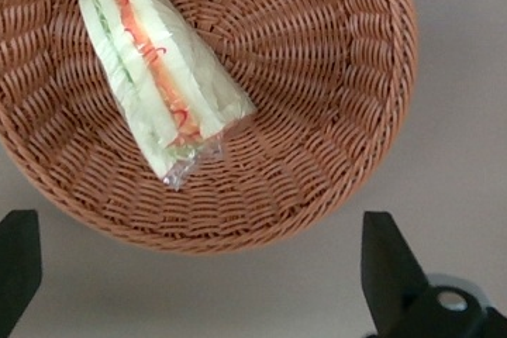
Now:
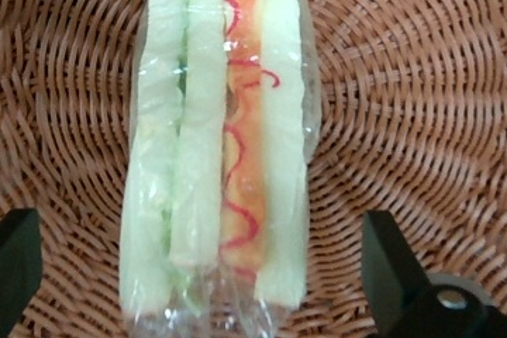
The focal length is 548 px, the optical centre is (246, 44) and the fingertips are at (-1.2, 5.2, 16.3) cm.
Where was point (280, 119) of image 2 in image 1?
[174, 64]
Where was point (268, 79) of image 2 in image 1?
[160, 51]
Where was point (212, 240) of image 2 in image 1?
[173, 129]
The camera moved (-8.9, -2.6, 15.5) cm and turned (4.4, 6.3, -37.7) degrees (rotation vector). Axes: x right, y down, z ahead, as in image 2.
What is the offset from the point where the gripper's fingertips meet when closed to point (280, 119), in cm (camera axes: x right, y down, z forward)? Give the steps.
Match in image 1: (174, 64)
Lens distortion: small
Corrected for the turn = (174, 64) rotated by (-4.4, -6.3, 37.7) degrees = (105, 35)
Parallax in x = 105 - 280 = -175 px
Pixels from centre = 105 - 246 = -141 px
Depth = (focal length * move right - pixels from centre * move ahead) / parallax = (548 * (-8.9) - (-141) * 15.5) / (-175) = (-4877.2 - (-2185.5)) / (-175) = -2691.7 / (-175) = 15.4 cm
Right of the camera = (x - centre x) * depth / focal length = (280 - 246) * 15.4 / 548 = 1.0 cm
Down from the camera = (y - centre y) * depth / focal length = (119 - 44) * 15.4 / 548 = 2.1 cm
From the fingertips = (right, down, depth) - fingertips = (1.0, 2.1, 15.4) - (-1.2, 5.2, 16.3) = (2.2, -3.1, -0.9) cm
Between the fingers? no
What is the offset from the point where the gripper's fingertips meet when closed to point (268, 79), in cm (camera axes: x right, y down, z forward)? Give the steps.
Match in image 1: (160, 51)
Lens distortion: small
Corrected for the turn = (160, 51) rotated by (-4.4, -6.3, 37.7) degrees = (102, 16)
Parallax in x = 102 - 268 = -166 px
Pixels from centre = 102 - 246 = -144 px
Depth = (focal length * move right - pixels from centre * move ahead) / parallax = (548 * (-8.9) - (-144) * 15.5) / (-166) = (-4877.2 - (-2232)) / (-166) = -2645.2 / (-166) = 15.9 cm
Right of the camera = (x - centre x) * depth / focal length = (268 - 246) * 15.9 / 548 = 0.6 cm
Down from the camera = (y - centre y) * depth / focal length = (79 - 44) * 15.9 / 548 = 1.0 cm
From the fingertips = (right, down, depth) - fingertips = (0.6, 1.0, 15.9) - (-1.2, 5.2, 16.3) = (1.8, -4.2, -0.4) cm
Between the fingers? no
